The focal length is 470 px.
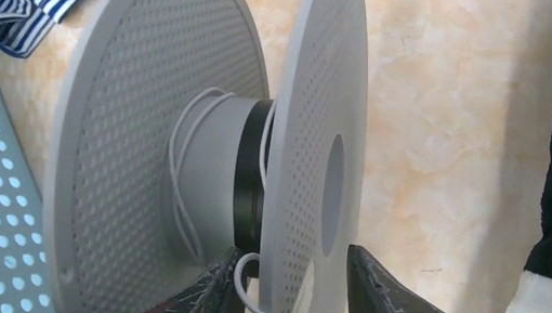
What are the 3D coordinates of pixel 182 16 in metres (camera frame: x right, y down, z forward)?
(-0.035, -0.053, 0.187)

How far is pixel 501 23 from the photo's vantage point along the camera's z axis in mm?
290

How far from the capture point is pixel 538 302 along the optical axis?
8.25 inches

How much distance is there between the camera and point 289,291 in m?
0.14

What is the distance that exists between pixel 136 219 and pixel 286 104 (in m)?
0.07

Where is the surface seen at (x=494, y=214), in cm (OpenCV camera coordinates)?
(13.6, 3.6, 27.9)

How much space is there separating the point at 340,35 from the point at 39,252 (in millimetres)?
273

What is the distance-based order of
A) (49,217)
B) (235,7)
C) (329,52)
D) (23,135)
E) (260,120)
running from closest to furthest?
(49,217)
(329,52)
(260,120)
(235,7)
(23,135)

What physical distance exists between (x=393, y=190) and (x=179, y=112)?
16.3 centimetres

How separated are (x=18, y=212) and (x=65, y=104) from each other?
24.1cm

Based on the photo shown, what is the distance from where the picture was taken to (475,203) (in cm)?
28.3

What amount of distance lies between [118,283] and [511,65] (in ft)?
0.84

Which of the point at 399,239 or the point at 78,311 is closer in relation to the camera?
the point at 78,311

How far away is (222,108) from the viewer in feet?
0.64

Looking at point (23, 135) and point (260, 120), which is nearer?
point (260, 120)

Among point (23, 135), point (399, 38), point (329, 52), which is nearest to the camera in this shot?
point (329, 52)

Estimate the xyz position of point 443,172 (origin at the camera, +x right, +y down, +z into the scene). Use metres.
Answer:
(0.106, 0.010, 0.290)

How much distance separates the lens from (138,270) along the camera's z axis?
0.17 metres

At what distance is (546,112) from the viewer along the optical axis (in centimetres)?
27.7

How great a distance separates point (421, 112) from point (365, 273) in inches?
8.12

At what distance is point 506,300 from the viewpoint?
0.27 m

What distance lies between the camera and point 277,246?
128 millimetres

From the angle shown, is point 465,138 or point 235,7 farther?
point 465,138
